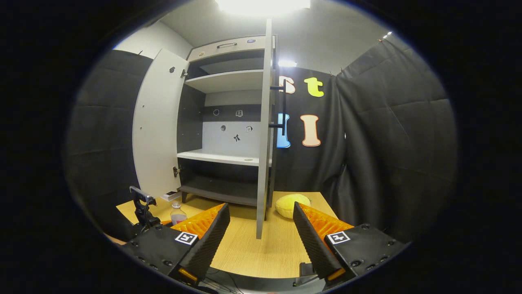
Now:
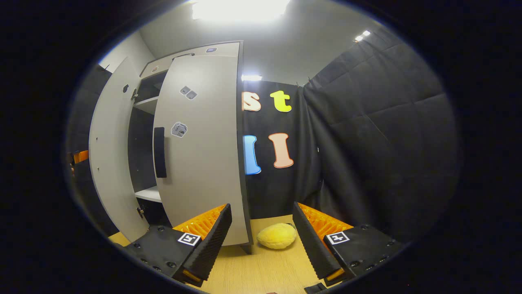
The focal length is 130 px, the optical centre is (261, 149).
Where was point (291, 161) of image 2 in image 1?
[318, 142]
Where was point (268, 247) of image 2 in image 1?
[283, 215]
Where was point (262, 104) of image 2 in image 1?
[297, 88]
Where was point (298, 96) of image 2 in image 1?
[330, 84]
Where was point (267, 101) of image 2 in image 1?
[301, 85]
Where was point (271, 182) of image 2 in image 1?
[298, 158]
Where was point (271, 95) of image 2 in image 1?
[305, 81]
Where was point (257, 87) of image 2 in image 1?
[292, 72]
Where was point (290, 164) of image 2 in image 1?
[317, 144]
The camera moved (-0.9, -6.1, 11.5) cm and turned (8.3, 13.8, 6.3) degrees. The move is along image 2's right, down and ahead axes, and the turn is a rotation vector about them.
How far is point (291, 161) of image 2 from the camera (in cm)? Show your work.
Match in image 1: (318, 142)
Lens distortion: small
Without the rotation = (318, 142) rotated by (-8.3, -13.8, -6.3) degrees = (284, 157)
Shift in x = 284 - 291 = -7 px, too small to triangulate
Estimated depth ~ 102.7 cm
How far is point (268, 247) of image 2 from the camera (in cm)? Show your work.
Match in image 1: (283, 215)
Lens distortion: too large to triangulate
Estimated depth ~ 42.2 cm
